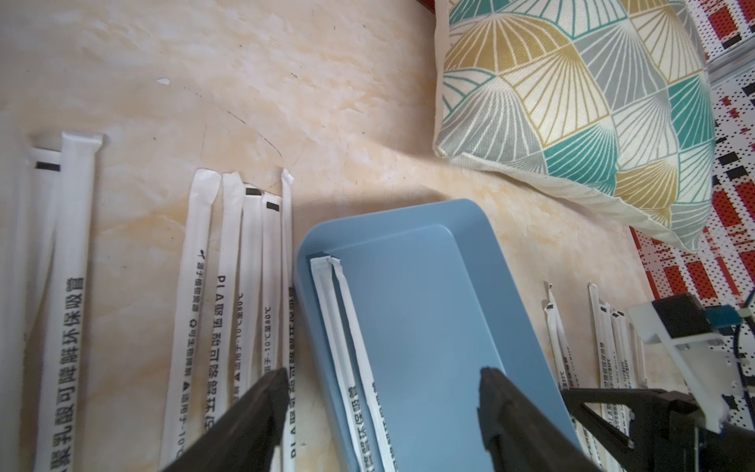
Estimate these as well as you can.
the pillow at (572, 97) distance from fingertips: 24.9 centimetres
